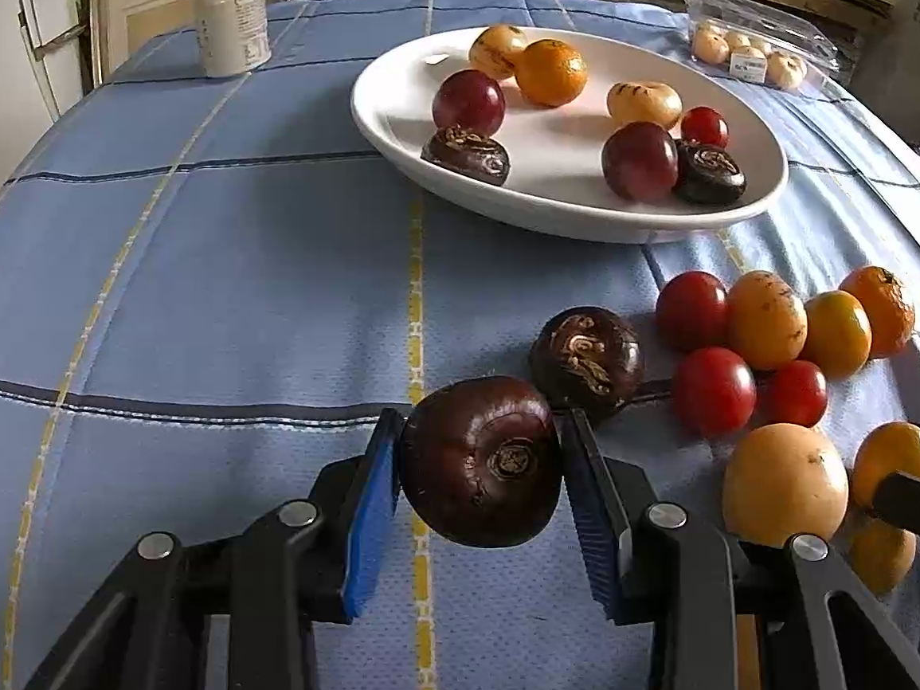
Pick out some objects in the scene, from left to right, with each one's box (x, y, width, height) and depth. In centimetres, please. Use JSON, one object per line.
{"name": "white oval plate", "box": [351, 25, 437, 218], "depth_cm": 24.4}
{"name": "dark red grape", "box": [433, 69, 73, 69], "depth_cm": 24.2}
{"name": "tan round fruit", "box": [468, 25, 59, 56], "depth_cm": 29.5}
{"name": "small orange citrus fruit", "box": [515, 39, 73, 69], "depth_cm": 28.0}
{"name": "dark red grape", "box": [601, 122, 77, 80], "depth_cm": 21.1}
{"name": "tan round fruit", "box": [606, 82, 77, 48], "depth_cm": 25.9}
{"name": "red cherry tomato", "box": [656, 271, 72, 81], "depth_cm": 16.9}
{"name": "red cherry tomato", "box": [672, 347, 85, 90], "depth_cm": 14.7}
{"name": "red cherry tomato", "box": [680, 107, 49, 41], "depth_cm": 25.6}
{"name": "tan round fruit", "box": [722, 424, 126, 123], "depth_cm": 11.3}
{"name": "tan round fruit", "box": [727, 271, 81, 99], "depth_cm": 16.0}
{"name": "red cherry tomato", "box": [761, 360, 67, 67], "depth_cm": 15.0}

